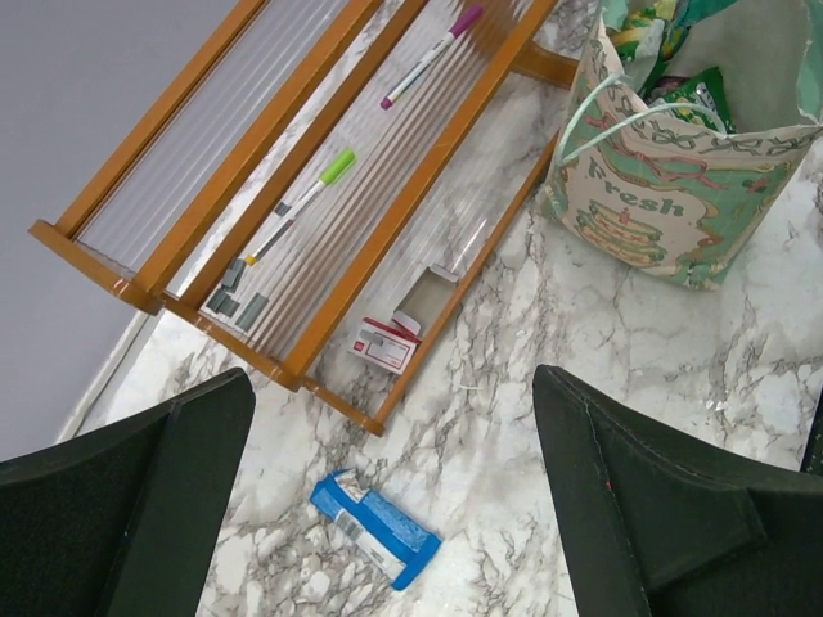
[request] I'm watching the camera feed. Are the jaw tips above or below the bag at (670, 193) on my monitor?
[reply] Below.
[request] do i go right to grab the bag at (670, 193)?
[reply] Yep.
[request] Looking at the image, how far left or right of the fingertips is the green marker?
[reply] Left by 0.107 meters.
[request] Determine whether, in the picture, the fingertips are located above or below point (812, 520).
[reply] Above.
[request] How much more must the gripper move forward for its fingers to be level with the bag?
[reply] 0.220 meters.
